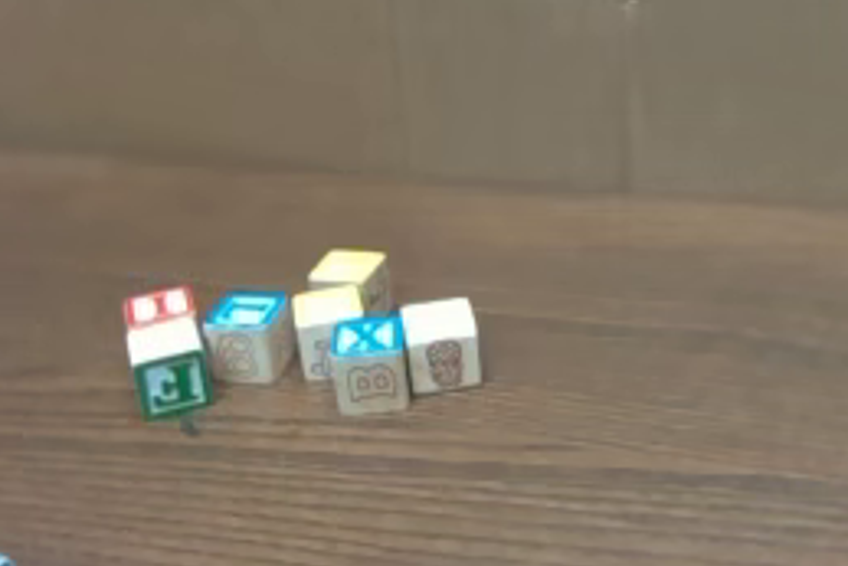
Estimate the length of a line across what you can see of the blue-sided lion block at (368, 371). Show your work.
True size ≈ 4.0 cm
Opposite edges: (365, 319), (372, 414)
Size in the image = √((372 − 365)² + (414 − 319)²) = 95 px
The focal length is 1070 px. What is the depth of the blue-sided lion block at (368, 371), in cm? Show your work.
Distance from the camera = focal length × true size ÷ size in the image = 1070 × 4.0 ÷ 95 = 45.1 cm
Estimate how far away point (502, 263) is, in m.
0.583
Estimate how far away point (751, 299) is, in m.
0.528
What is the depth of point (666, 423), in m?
0.439
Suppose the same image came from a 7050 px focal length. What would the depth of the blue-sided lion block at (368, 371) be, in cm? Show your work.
Distance from the camera = focal length × true size ÷ size in the image = 7050 × 4.0 ÷ 95 = 296.8 cm
